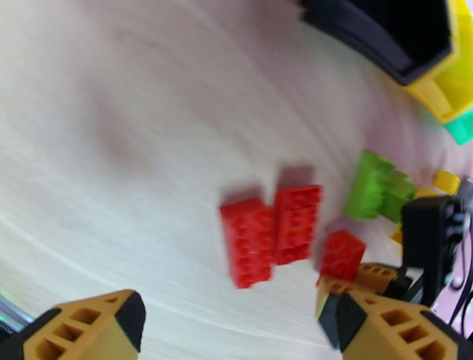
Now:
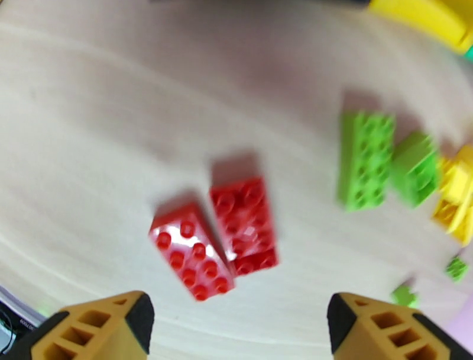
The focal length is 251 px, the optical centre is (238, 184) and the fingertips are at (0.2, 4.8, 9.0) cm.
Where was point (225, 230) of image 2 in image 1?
[291, 223]
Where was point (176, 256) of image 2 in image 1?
[243, 243]
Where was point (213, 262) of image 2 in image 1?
[267, 251]
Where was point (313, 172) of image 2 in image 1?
[338, 189]
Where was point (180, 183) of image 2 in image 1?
[254, 179]
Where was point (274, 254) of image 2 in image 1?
[308, 248]
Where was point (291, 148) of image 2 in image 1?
[332, 168]
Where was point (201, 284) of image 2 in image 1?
[250, 272]
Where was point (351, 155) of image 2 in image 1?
[366, 183]
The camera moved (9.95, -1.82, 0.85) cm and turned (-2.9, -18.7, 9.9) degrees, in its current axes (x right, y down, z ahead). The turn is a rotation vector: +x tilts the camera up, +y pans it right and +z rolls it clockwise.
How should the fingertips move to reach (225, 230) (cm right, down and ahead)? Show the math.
Match in image 1: (291, 223)
Lens distortion: small
Without the rotation = (291, 223) rotated by (2.9, 18.7, -9.9) degrees = (392, 196)
Disparity in x = 392 - 225 = 167 px
Pixels from centre = 392 - 238 = 154 px
Depth = (focal length · move right - pixels from centre · move ahead) / disparity = (251 · 9.95 - 154 · 0.85) / 167 = (2497.45 - 130.9) / 167 = 2366.55 / 167 = 14.2 cm
Right of the camera = (x - centre x) · depth / focal length = (225 - 238) · 14.2 / 251 = -0.7 cm
Down from the camera = (y - centre y) · depth / focal length = (230 - 184) · 14.2 / 251 = 2.6 cm
From the fingertips = (right, down, depth) - fingertips = (-0.7, 2.6, 14.2) - (0.2, 4.8, 9.0) = (-0.9, -2.2, 5.2) cm
If I closed now, would that point be between the fingertips? no
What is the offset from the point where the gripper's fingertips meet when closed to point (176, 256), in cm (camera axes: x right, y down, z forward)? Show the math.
Match in image 1: (243, 243)
Lens distortion: small
Without the rotation = (243, 243) rotated by (2.9, 18.7, -9.9) degrees = (338, 224)
Disparity in x = 338 - 176 = 162 px
Pixels from centre = 338 - 238 = 100 px
Depth = (focal length · move right - pixels from centre · move ahead) / disparity = (251 · 9.95 - 100 · 0.85) / 162 = (2497.45 - 85) / 162 = 2412.45 / 162 = 14.9 cm
Right of the camera ≈ -3.9 cm
Down from the camera ≈ 4.5 cm
From the fingertips = (right, down, depth) - fingertips = (-3.9, 4.5, 14.9) - (0.2, 4.8, 9.0) = (-4.1, -0.3, 5.9) cm
If I closed now, would that point be between the fingertips? no
